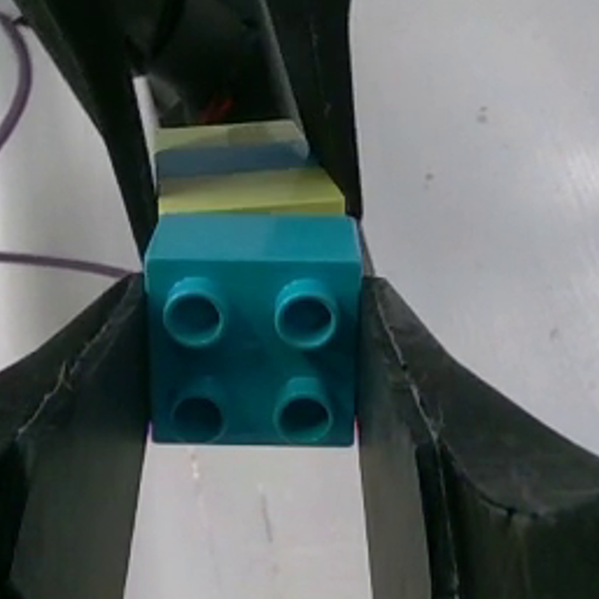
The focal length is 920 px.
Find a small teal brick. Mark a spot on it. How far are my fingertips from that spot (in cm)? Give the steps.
Where the fingertips would meet: at (256, 293), depth ≈ 14.9 cm
Small teal brick: at (252, 294), depth ≈ 13.2 cm
Ahead = object depth - fingertip depth = 13.2 - 14.9 = -1.7 cm
Right of the fingertips ≈ 0.0 cm
Down from the fingertips ≈ -0.2 cm
Distance = √(ahead² + right² + down²) = √((-1.7)² + 0.0² + (-0.2)²) = 1.7 cm
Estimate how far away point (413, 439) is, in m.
0.08
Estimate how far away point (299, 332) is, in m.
0.13
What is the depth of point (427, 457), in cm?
7.6
